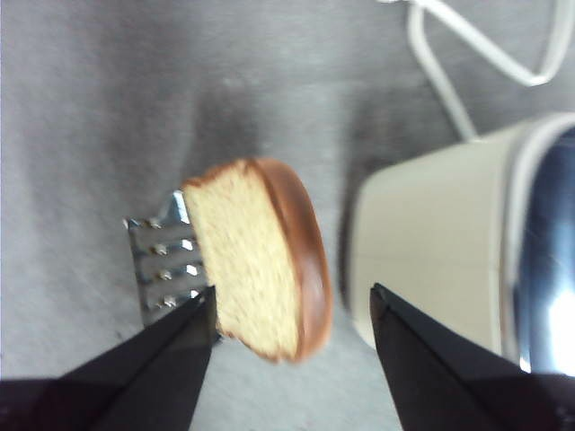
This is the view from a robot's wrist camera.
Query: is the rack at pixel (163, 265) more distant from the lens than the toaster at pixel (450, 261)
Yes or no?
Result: Yes.
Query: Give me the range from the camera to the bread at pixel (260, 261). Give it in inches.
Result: About 7.7 inches.
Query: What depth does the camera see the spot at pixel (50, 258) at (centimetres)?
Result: I'd estimate 28.1 centimetres.
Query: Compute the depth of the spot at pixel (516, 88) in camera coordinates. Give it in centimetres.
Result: I'd estimate 40.3 centimetres.
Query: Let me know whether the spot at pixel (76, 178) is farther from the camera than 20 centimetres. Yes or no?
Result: Yes.
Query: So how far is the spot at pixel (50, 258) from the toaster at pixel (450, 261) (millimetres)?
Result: Around 257 millimetres.
